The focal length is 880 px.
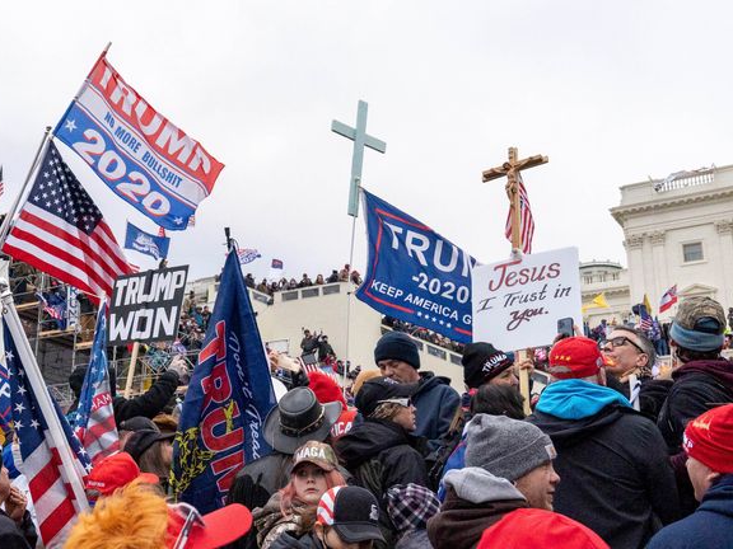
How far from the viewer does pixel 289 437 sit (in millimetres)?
4079

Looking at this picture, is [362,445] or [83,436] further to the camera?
[83,436]

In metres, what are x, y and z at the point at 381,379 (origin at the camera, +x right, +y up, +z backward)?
(0.08, -0.55, -4.60)

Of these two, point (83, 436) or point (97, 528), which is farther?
point (83, 436)

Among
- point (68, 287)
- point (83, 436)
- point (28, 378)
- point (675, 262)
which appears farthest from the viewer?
point (675, 262)

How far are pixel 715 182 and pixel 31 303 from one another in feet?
132

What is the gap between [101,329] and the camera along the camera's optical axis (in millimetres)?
6620

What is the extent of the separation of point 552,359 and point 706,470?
120 centimetres

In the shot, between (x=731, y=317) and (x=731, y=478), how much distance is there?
33327 millimetres

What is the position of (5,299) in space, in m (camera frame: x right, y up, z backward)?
(-1.85, -0.13, -4.49)

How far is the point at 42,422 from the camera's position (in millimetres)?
4381

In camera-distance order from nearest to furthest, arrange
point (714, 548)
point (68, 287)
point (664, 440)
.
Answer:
point (714, 548)
point (664, 440)
point (68, 287)

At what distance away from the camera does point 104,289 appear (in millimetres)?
8449

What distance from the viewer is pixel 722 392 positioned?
11.6 ft

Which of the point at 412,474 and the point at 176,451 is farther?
the point at 176,451

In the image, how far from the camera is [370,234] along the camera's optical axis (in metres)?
7.99

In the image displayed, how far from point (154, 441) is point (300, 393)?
1.26m

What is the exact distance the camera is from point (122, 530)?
2.30 m

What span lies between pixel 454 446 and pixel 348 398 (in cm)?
579

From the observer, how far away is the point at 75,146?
8.86 metres

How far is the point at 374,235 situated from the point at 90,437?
10.9 ft

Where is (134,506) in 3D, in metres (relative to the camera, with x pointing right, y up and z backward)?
(-0.62, -0.62, -2.34)

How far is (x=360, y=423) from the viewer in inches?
162
